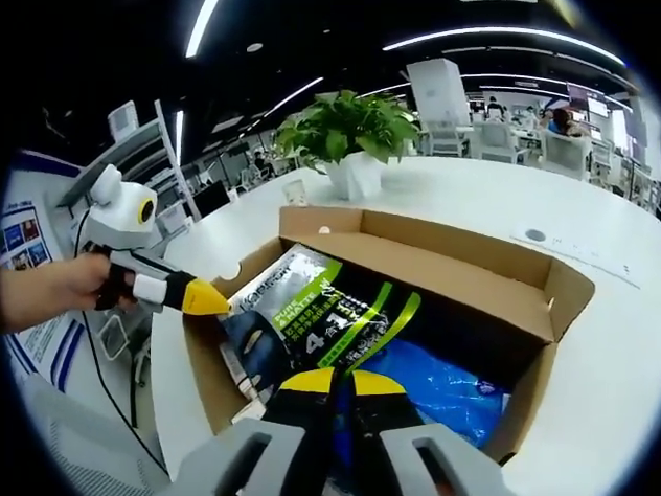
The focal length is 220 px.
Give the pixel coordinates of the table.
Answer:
(602, 393)

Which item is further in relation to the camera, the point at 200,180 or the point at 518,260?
the point at 200,180

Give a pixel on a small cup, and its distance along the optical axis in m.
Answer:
(298, 190), 0.654 m

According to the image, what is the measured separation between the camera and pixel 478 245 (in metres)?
0.220

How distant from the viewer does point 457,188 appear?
1.602ft

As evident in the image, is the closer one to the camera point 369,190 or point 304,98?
point 369,190

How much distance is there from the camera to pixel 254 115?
5.156 m

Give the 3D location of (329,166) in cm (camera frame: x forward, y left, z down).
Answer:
(57.7, 0.3, -22.3)

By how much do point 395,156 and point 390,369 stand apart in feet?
1.818

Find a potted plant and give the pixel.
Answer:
[350,143]

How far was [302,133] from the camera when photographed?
1.680 ft

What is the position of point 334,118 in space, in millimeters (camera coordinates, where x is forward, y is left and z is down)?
(462, -5, -309)

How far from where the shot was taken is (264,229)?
24.04 inches

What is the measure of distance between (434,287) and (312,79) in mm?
5734

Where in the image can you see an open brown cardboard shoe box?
(539, 300)

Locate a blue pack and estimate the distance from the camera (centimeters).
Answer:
(451, 386), 10.1 centimeters

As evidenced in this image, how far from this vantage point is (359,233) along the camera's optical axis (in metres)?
0.352

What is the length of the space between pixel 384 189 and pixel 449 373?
1.833 feet

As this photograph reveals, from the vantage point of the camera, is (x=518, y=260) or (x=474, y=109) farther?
(x=474, y=109)

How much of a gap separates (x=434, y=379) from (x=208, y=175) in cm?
693.8

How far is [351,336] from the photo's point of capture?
0.128 metres

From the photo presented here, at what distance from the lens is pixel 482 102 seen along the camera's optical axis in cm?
394.7
